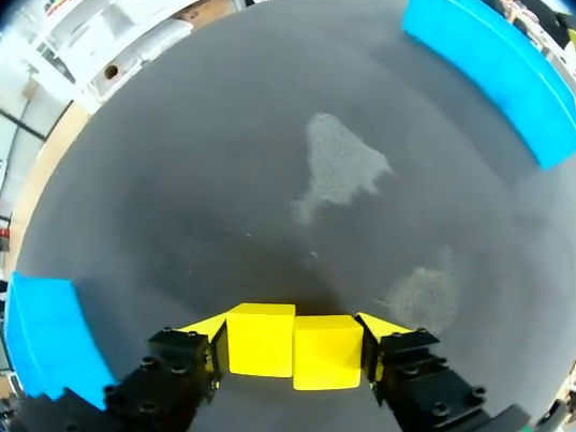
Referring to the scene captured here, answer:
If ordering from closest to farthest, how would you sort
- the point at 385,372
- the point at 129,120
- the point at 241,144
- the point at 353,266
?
the point at 385,372 → the point at 353,266 → the point at 241,144 → the point at 129,120

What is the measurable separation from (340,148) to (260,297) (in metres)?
0.10

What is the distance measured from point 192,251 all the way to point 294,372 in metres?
0.09

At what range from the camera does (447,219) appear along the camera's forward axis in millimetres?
118

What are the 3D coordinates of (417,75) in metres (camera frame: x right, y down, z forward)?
(0.114, -0.129, 0.149)

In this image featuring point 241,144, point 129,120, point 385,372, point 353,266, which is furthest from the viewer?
point 129,120

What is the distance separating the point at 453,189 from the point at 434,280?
6.3 cm

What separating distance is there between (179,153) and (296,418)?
19.4 cm

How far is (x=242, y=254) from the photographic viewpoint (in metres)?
0.12

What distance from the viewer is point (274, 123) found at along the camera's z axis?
14.4cm

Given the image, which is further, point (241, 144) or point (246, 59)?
point (246, 59)

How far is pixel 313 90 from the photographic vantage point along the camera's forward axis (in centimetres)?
14.9

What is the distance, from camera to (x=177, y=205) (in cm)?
13.6

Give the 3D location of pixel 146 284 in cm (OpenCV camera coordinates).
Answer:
(-9.6, 4.4, 12.5)

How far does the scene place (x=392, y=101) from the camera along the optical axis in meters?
0.14

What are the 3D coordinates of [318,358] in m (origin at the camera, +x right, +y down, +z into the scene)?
(0.013, 0.061, 0.082)

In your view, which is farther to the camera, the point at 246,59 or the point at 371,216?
the point at 246,59

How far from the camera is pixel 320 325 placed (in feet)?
0.30

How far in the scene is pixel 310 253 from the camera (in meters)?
0.12

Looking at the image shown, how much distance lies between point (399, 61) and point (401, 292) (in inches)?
7.76

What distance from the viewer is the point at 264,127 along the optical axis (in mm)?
144

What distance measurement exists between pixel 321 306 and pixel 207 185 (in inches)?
3.92

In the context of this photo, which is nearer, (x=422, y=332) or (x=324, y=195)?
(x=422, y=332)
